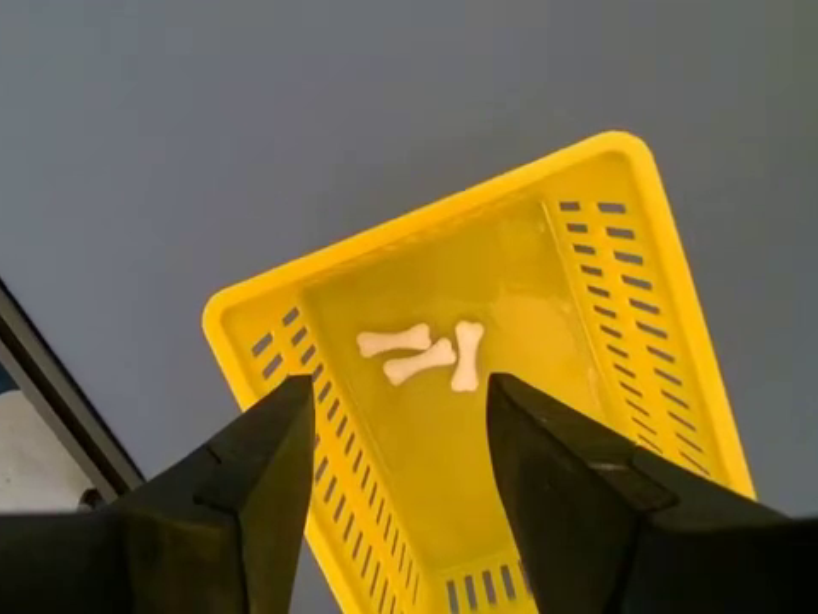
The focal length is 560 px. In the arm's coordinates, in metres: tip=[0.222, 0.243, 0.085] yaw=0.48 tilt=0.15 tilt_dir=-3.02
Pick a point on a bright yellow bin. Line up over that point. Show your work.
Bright yellow bin: pixel (544, 256)
Going straight down, the gripper lands at: (422, 286)
Gap right in the picture ≈ 0.040 m
Gap up in the picture ≈ 0.011 m
Picture right, in the arm's axes = (cos(yaw), sin(yaw)) = (cos(0.48), sin(0.48)) = (0.887, 0.462)
Picture up, in the arm's axes = (-sin(yaw), cos(yaw)) = (-0.462, 0.887)
Move = gap right × picture right + gap up × picture up = 0.040 × (0.887, 0.462) + 0.011 × (-0.462, 0.887) = (0.030, 0.028) m
Goal = tip + move = (0.222, 0.243) + (0.030, 0.028) = (0.252, 0.271) m
Length of the move = √(0.030² + 0.028²) = 0.041 m
Lined up to begin with (within 0.02 m)? 0.041 ≥ 0.02, so no
